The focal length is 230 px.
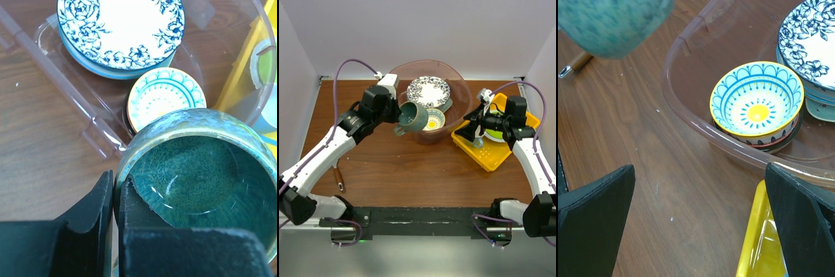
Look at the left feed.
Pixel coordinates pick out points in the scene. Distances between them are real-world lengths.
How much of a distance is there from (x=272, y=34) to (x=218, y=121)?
0.308 metres

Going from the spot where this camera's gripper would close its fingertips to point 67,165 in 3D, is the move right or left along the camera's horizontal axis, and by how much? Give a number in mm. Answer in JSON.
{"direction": "left", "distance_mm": 111}

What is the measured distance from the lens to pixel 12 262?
29mm

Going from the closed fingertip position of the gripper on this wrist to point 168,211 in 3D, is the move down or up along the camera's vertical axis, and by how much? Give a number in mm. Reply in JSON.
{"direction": "down", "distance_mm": 29}

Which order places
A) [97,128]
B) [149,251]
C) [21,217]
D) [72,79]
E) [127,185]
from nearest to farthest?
[149,251], [127,185], [97,128], [21,217], [72,79]

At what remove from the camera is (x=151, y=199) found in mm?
167

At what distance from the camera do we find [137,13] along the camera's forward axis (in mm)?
398

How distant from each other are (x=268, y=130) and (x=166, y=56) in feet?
0.723

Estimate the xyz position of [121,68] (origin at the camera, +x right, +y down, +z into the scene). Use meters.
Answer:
(-0.026, -0.110, 0.356)

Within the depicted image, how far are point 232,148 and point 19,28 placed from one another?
261 millimetres

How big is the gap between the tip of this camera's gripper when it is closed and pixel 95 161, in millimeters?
264

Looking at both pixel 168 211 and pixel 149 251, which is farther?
pixel 168 211

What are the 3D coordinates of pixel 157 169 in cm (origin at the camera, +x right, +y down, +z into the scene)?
(1.5, 2.4, 17.1)

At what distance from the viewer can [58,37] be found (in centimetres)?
42.9

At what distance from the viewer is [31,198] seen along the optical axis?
0.367 meters

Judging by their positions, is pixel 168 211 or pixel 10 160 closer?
pixel 168 211

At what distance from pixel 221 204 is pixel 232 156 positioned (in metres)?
0.036

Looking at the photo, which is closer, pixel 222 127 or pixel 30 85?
pixel 222 127

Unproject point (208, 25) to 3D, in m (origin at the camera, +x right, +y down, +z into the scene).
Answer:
(0.134, -0.217, 0.433)

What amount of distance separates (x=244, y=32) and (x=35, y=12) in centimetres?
38.5

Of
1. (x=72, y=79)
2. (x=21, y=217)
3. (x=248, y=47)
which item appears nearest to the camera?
(x=21, y=217)

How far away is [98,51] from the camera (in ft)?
1.204

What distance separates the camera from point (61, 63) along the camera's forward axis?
42.2 centimetres

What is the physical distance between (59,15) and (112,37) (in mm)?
89

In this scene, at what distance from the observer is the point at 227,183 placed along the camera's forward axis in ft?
0.537

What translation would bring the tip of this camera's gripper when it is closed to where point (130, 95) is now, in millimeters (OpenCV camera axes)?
(0, -89, 187)

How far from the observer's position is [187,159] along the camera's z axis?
0.557 ft
